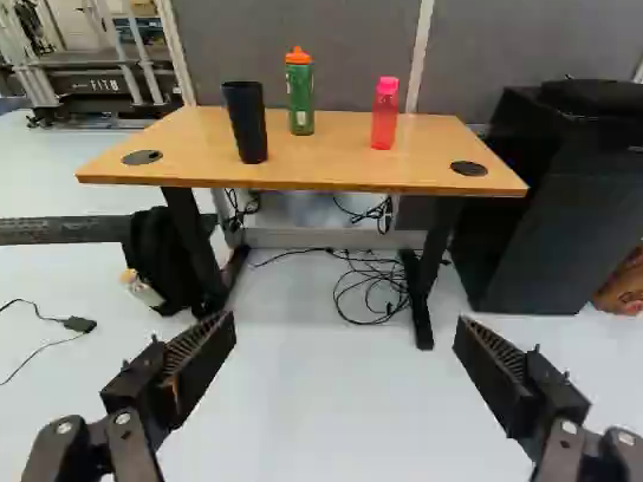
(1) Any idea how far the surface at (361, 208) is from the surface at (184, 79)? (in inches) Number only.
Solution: 36.9
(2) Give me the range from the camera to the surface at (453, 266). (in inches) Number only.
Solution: 55.6
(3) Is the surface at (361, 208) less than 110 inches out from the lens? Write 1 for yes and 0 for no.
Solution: 1
